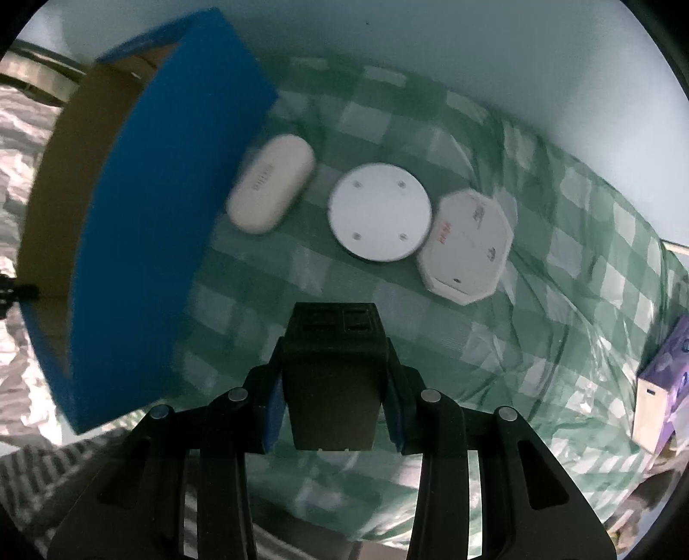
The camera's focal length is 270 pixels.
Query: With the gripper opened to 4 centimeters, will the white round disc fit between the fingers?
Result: No.
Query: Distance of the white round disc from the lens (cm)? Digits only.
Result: 14.2
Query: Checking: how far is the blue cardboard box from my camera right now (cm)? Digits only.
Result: 10.3
